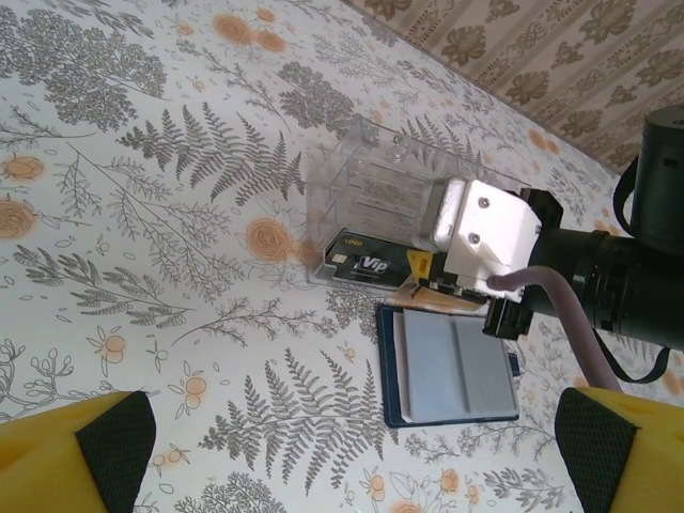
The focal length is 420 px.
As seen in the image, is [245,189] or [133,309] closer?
[133,309]

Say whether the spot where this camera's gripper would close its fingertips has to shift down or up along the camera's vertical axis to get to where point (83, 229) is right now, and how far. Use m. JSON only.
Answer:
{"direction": "up", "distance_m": 0.053}

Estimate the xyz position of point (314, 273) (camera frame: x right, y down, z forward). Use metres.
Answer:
(-0.026, 0.014, 0.356)

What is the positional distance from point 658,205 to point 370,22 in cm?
48.4

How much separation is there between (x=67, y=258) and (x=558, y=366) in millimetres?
493

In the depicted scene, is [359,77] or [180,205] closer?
[180,205]

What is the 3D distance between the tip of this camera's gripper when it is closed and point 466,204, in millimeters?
150

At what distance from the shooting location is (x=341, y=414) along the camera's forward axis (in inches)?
12.67

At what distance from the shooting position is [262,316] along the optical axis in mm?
321

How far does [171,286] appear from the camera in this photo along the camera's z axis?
0.295 m

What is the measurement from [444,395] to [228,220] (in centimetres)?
23.8

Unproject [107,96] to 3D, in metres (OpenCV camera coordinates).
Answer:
(-0.189, -0.127, 0.326)

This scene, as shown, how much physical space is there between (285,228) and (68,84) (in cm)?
19.8

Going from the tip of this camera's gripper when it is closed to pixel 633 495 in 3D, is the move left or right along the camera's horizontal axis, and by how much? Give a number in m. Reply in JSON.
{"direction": "right", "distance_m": 0.047}

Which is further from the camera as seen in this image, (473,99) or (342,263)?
(473,99)

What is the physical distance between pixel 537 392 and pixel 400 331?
18.9 centimetres

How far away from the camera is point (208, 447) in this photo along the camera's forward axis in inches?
10.53

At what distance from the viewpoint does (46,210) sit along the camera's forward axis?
0.274m

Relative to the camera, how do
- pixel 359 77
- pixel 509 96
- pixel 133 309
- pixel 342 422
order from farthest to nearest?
1. pixel 509 96
2. pixel 359 77
3. pixel 342 422
4. pixel 133 309

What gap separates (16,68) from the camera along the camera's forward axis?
299 millimetres

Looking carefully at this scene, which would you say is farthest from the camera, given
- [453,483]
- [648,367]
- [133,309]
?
[648,367]

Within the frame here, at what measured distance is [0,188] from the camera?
0.265 meters

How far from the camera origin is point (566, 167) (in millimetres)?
692

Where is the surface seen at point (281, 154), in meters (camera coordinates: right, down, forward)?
(-0.060, -0.097, 0.393)

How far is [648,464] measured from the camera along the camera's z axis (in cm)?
6.6

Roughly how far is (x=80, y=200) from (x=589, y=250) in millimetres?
330

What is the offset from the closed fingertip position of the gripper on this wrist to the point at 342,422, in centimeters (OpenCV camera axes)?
(-0.4, 9.3, 22.6)
